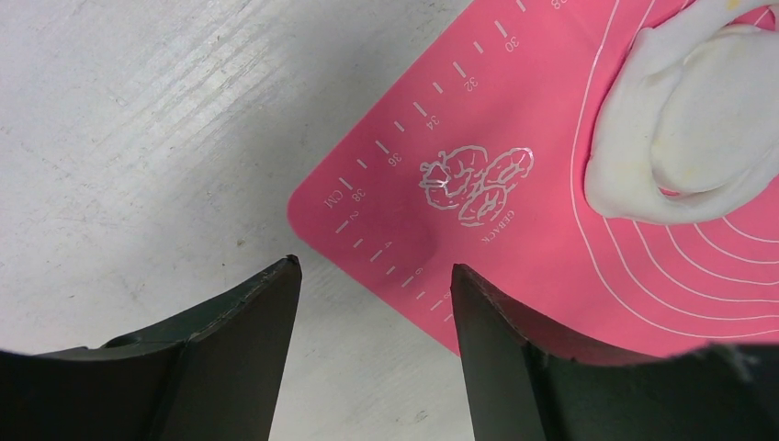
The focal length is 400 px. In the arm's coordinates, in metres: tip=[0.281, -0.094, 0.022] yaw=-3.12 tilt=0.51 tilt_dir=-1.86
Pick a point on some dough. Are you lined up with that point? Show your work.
Dough: pixel (685, 140)
Where the gripper would land: (369, 255)
Gap right in the picture ≈ 0.123 m
Gap up in the picture ≈ 0.045 m
Picture right, in the arm's axes = (cos(yaw), sin(yaw)) = (cos(-3.12), sin(-3.12)) = (-1.000, -0.022)
Picture up, in the arm's axes = (-sin(yaw), cos(yaw)) = (0.022, -1.000)
Move = gap right × picture right + gap up × picture up = 0.123 × (-1.000, -0.022) + 0.045 × (0.022, -1.000) = (-0.122, -0.048) m
New position = tip + move = (0.281, -0.094) + (-0.122, -0.048) = (0.159, -0.142) m
Distance to move = √((-0.122)² + (-0.048)²) = 0.131 m
Lined up (within 0.02 m)? 0.131 ≥ 0.02, so no
